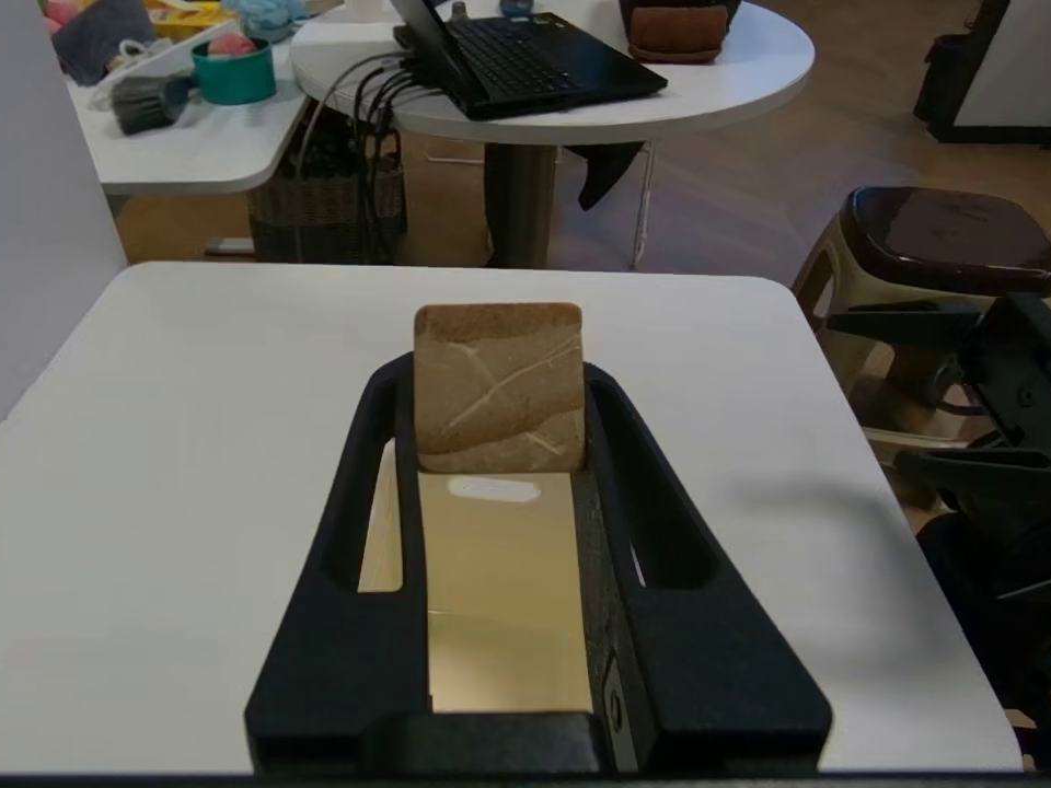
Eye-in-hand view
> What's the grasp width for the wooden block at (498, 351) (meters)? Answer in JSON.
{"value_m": 0.03}
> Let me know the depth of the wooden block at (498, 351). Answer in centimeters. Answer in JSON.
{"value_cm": 11}
